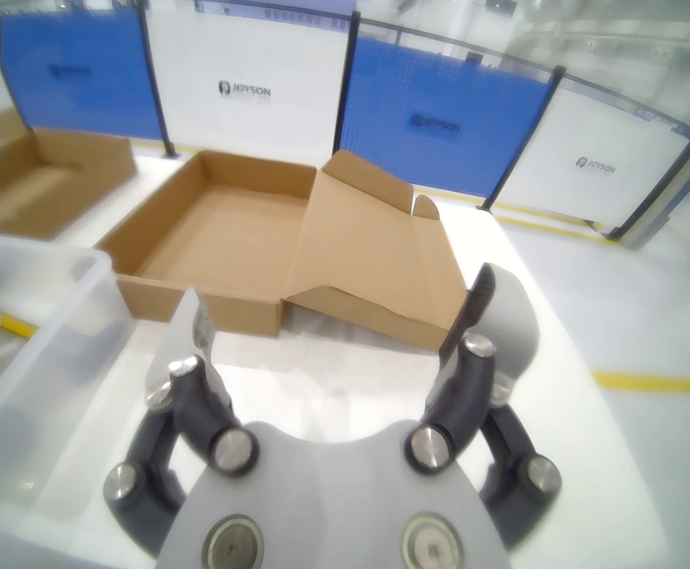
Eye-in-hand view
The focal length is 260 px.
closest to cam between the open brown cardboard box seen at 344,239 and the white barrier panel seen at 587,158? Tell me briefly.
The open brown cardboard box is the nearer one.

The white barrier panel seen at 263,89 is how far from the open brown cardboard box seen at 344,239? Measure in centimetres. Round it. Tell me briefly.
It comes to 217 cm.

